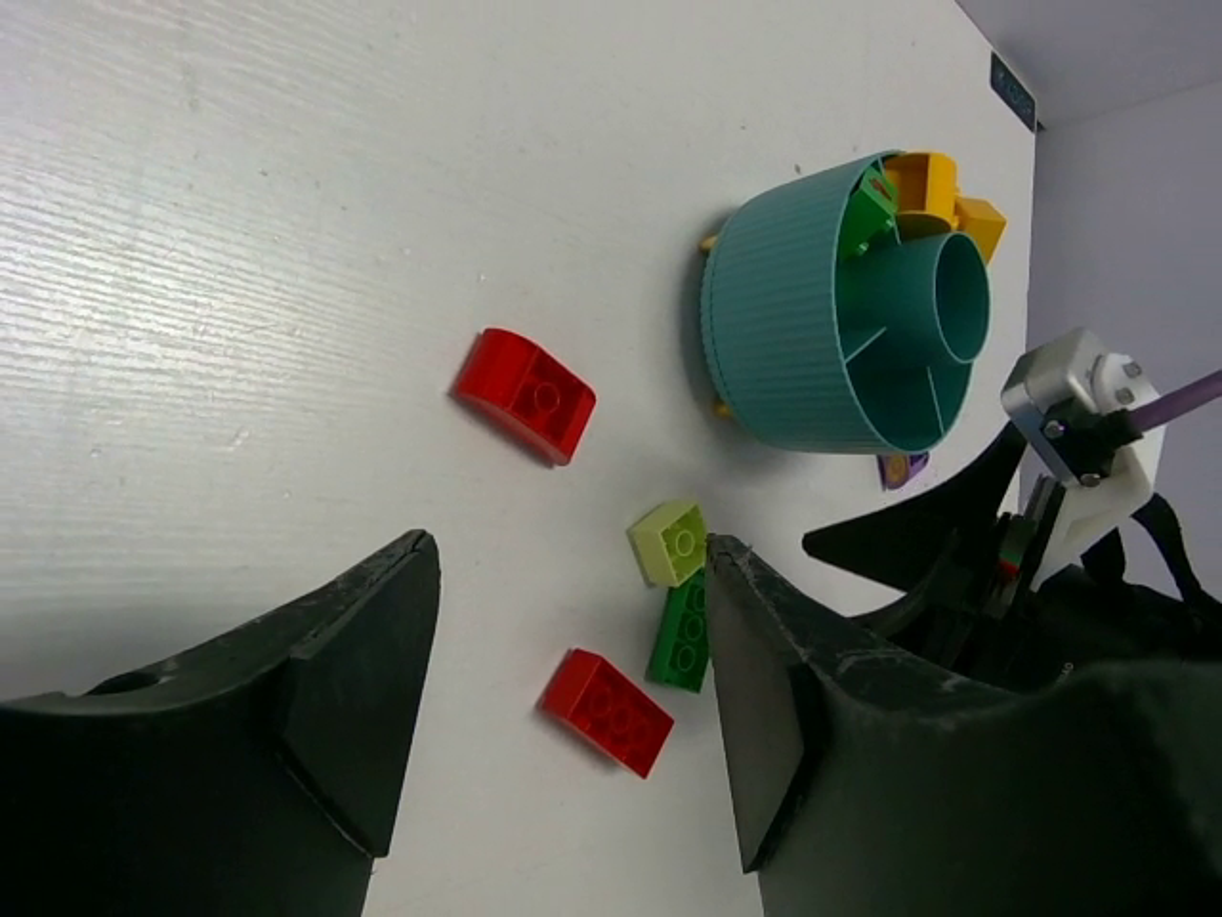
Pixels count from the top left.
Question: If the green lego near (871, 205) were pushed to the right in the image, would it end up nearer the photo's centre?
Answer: No

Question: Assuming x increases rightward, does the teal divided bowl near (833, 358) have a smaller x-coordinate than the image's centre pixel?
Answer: No

